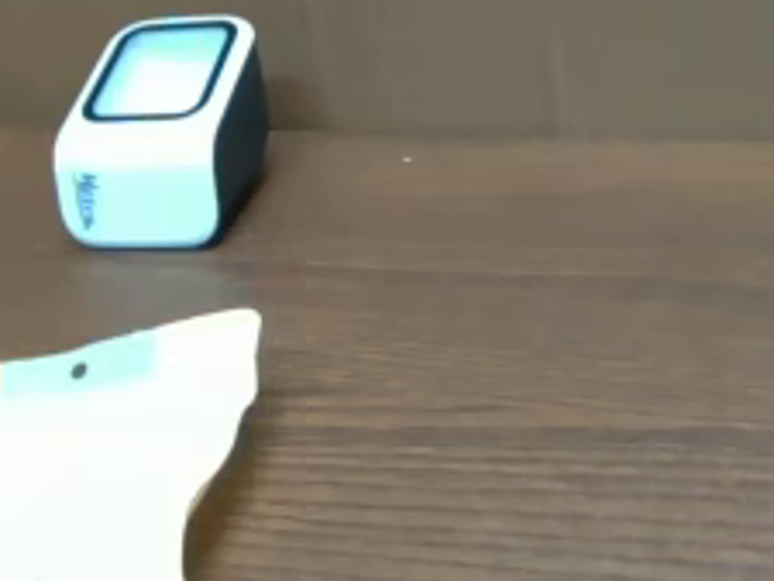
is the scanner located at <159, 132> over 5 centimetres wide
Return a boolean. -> true
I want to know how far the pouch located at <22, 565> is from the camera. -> Maybe 33.9 centimetres.
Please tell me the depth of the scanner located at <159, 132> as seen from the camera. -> Roughly 56.4 centimetres.
